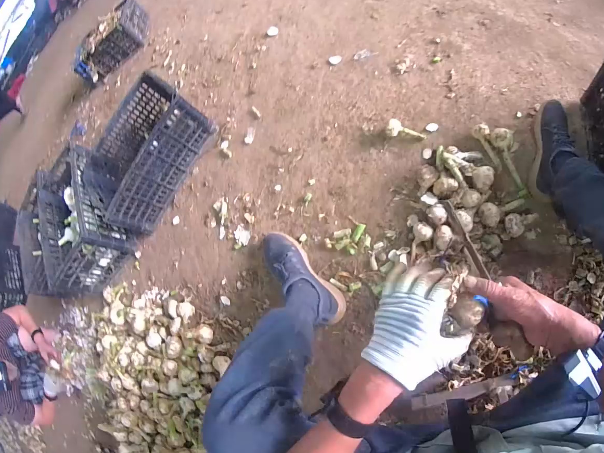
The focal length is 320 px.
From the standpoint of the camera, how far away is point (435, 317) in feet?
1.011

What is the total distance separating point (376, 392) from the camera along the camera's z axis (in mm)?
298

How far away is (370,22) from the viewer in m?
0.897

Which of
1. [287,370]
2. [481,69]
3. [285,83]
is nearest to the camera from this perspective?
[287,370]

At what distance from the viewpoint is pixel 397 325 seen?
1.052 feet

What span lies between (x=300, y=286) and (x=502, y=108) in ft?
2.269

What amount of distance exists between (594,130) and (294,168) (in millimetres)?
841

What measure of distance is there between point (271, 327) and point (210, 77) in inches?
39.09

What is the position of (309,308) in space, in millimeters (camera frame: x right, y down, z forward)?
(13, 169, 646)

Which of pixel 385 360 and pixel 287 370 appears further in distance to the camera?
pixel 287 370

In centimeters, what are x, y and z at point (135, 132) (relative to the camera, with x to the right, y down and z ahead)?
(-63.8, -33.2, 104.0)

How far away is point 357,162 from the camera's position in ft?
2.678

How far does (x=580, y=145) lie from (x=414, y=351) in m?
0.789

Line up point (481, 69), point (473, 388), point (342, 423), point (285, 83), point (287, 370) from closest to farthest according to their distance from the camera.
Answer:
point (342, 423)
point (287, 370)
point (473, 388)
point (481, 69)
point (285, 83)

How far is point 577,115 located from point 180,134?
1.182 metres

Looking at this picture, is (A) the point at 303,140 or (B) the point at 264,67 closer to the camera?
(A) the point at 303,140

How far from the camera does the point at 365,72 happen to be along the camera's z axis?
2.834 ft

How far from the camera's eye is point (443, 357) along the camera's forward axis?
30.2 centimetres

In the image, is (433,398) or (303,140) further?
(303,140)

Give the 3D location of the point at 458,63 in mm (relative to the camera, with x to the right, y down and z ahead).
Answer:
(435, -483, 763)

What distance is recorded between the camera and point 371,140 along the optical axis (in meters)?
0.814

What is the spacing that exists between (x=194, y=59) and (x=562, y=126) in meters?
1.350

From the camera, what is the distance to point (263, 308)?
32.74 inches
